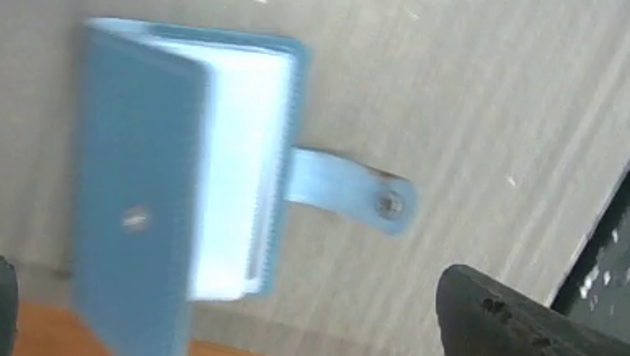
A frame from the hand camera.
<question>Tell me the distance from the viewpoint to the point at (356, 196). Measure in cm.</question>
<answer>26.5 centimetres.</answer>
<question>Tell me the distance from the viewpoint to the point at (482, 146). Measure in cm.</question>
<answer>29.2 centimetres.</answer>
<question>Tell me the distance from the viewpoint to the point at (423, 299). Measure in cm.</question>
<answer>31.1 centimetres.</answer>
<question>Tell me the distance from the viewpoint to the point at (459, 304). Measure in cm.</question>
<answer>13.8 centimetres.</answer>
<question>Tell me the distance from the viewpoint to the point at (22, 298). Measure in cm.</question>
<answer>26.6 centimetres.</answer>
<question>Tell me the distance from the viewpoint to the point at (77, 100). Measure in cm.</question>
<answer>24.7 centimetres.</answer>
